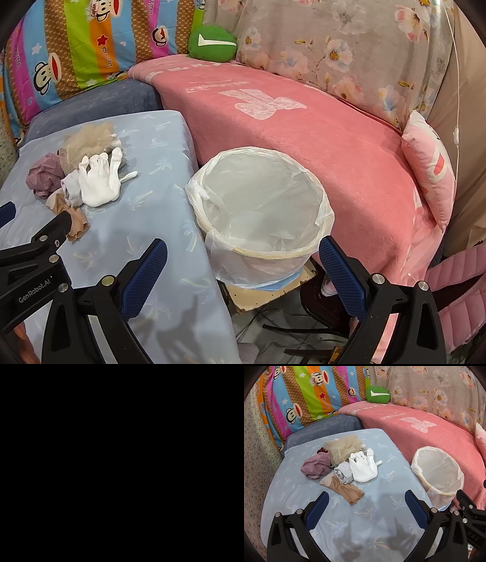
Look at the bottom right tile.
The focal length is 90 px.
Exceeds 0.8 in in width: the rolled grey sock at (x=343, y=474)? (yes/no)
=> Yes
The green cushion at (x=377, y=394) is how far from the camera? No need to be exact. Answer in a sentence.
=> It's roughly 39 in from the lens.
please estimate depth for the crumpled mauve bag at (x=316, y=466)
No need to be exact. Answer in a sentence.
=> That's 10 in.
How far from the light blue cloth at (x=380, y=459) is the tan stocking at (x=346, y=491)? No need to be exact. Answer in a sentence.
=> That's roughly 7 in.
